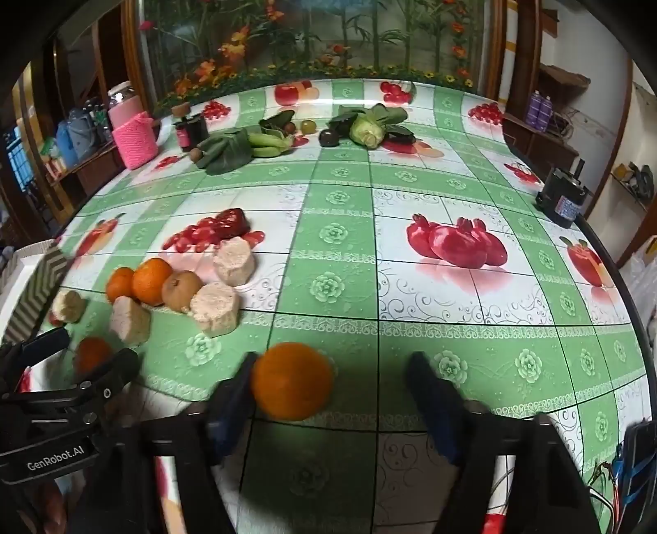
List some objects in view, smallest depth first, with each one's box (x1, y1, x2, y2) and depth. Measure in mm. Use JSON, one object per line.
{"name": "orange fruit", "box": [251, 342, 333, 421], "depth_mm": 90}
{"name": "beige cylindrical food piece", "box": [110, 296, 150, 345], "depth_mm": 119}
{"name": "beige cylindrical food piece", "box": [188, 281, 239, 337], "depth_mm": 126}
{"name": "orange fruit", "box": [106, 267, 134, 304], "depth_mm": 131}
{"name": "orange fruit", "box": [132, 258, 173, 306], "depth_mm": 132}
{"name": "beige cylindrical food piece", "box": [213, 237, 255, 287], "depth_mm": 144}
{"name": "green leafy vegetable", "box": [196, 128, 253, 175], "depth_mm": 258}

